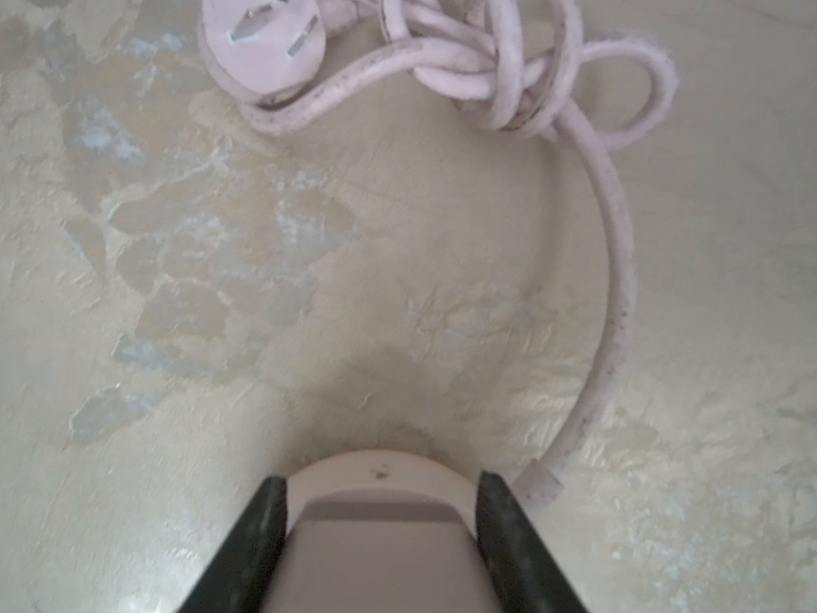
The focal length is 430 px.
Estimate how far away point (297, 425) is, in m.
0.148
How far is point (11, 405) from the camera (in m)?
0.143
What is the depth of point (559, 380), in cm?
15.3
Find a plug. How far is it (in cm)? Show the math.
Position in the image: (261, 36)
Edges: (200, 49), (320, 18)
Apparent size = sqrt((320 - 200)^2 + (49 - 18)^2) = 124 px
Real size: about 3.5 cm
Distance = focal length * real size / apparent size = 430 * 3.5 / 124 = 12.1 cm
